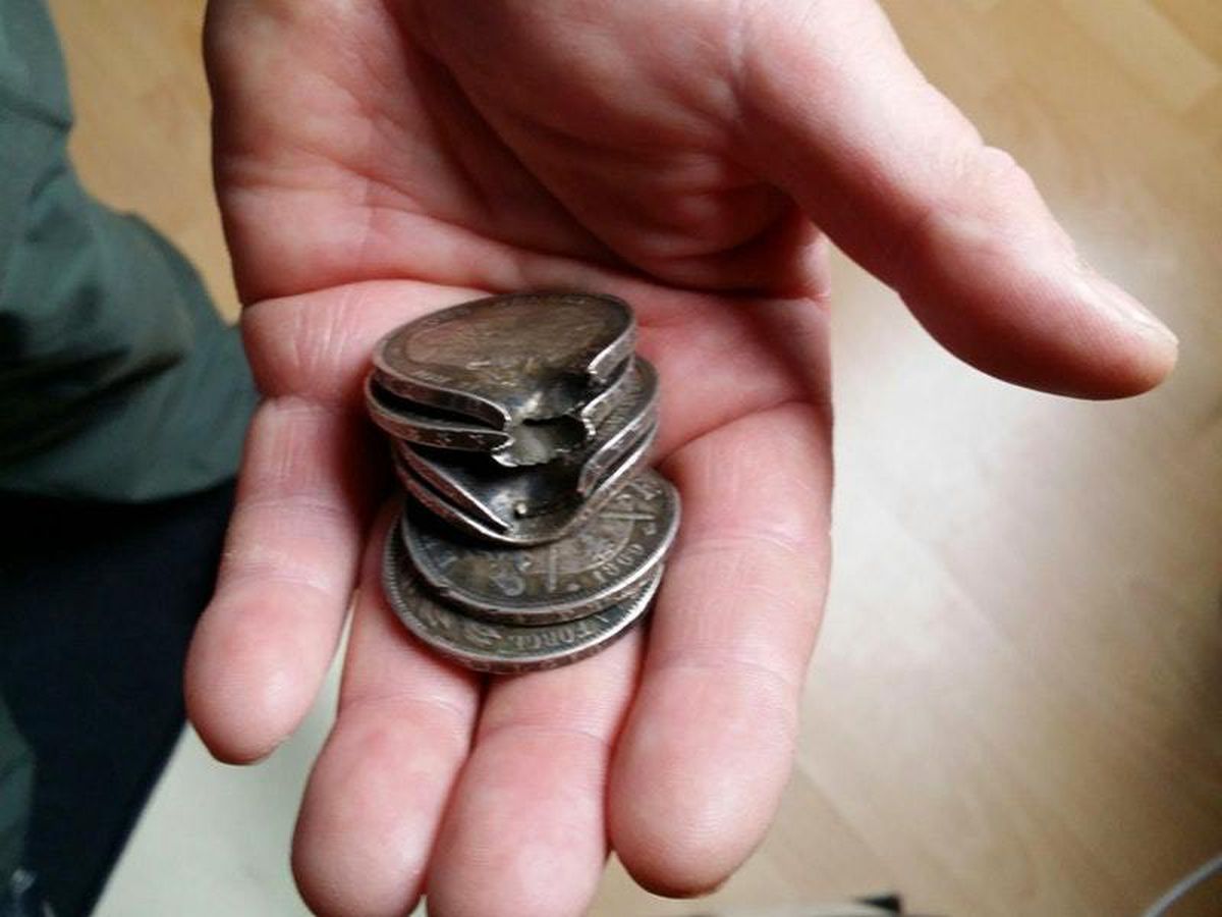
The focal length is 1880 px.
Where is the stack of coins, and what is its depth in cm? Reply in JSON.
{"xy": [523, 477], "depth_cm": 22.4}
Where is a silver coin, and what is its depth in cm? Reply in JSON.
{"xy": [556, 561], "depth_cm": 22.4}
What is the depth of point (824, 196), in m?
0.223
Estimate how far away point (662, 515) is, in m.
0.230
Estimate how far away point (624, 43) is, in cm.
23.3
